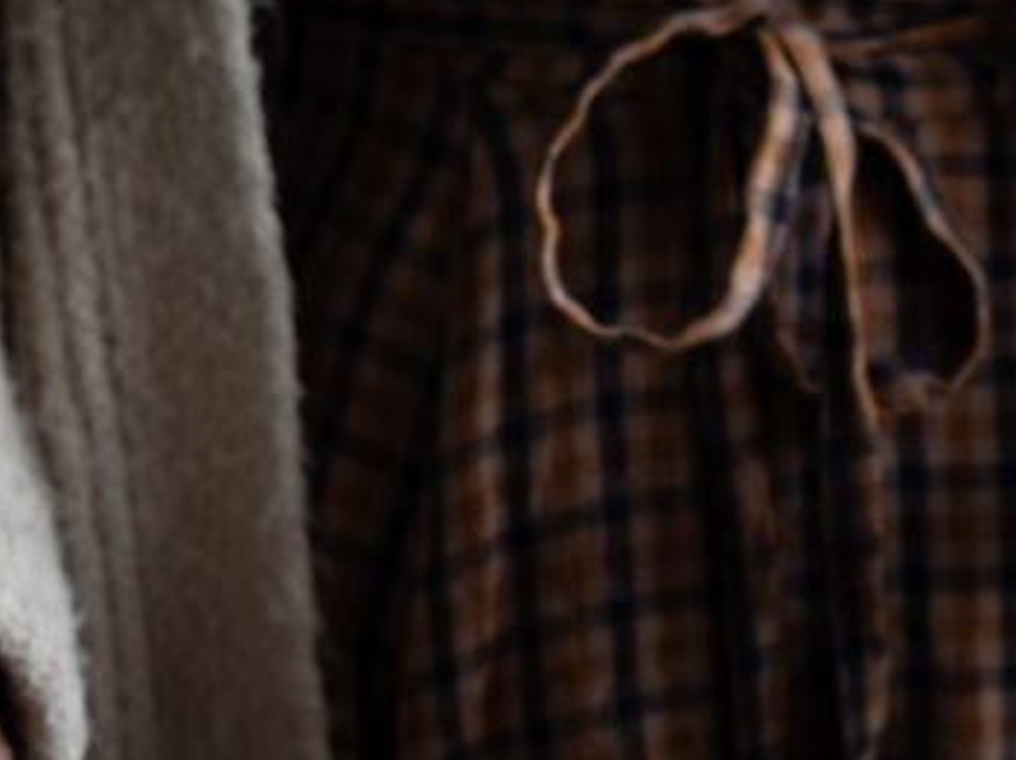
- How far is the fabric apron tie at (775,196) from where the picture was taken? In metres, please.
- Close to 0.999 metres.
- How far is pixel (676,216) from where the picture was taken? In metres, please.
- Close to 1.029 metres.
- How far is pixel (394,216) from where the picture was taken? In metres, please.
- Close to 1.033 metres.
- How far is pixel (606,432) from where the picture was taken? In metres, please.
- Close to 1.034 metres.
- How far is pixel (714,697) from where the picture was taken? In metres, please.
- Close to 1.056 metres.
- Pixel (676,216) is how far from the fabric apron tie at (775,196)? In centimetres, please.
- approx 4.0 centimetres
